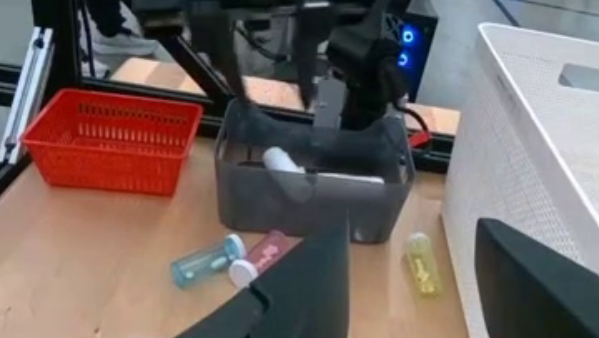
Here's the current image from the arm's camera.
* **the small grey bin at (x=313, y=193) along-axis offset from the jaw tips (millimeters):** 357
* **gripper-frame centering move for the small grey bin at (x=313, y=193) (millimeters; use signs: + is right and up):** (-62, -155)
